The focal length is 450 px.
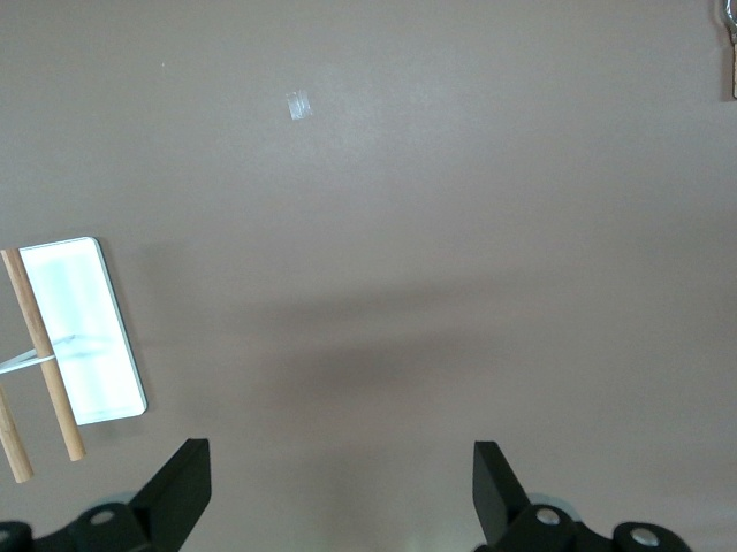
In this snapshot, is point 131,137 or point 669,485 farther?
point 669,485

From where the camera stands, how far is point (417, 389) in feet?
1.944

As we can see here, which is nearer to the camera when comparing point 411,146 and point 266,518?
point 411,146

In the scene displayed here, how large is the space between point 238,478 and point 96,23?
23.45 inches

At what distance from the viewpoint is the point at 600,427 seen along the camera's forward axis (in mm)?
605

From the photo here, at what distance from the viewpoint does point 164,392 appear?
0.592 metres

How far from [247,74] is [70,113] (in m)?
0.215

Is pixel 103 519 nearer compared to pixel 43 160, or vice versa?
pixel 103 519

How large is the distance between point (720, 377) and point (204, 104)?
74.8 centimetres

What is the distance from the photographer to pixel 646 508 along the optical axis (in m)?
0.630

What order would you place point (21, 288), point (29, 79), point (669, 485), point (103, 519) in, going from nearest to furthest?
point (103, 519), point (21, 288), point (29, 79), point (669, 485)

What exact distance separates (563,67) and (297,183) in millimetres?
341

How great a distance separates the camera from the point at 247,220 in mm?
549

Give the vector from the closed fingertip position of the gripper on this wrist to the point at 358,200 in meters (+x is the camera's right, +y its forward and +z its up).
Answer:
(-0.006, 0.380, 0.160)

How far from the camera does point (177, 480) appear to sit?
0.407 ft

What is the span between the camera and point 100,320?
0.566 meters

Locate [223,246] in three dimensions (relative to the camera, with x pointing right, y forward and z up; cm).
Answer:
(-18.4, 55.5, 4.3)

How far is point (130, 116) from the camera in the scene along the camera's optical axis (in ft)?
1.721

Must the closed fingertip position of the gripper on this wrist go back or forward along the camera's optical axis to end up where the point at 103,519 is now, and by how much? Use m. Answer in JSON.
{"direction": "back", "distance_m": 0.063}

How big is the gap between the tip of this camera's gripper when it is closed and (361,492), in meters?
0.516

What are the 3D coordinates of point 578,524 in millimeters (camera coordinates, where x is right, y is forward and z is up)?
(48, 103, -57)

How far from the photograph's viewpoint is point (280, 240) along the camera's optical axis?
55.4cm

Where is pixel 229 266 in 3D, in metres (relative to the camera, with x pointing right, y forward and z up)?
(-0.179, 0.559, 0.019)

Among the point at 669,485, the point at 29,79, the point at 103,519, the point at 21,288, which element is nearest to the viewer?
the point at 103,519

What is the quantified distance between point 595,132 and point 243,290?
0.472m

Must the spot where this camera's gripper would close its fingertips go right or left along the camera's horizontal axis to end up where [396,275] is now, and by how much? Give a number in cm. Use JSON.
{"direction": "right", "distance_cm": 4.1}

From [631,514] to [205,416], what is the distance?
615mm
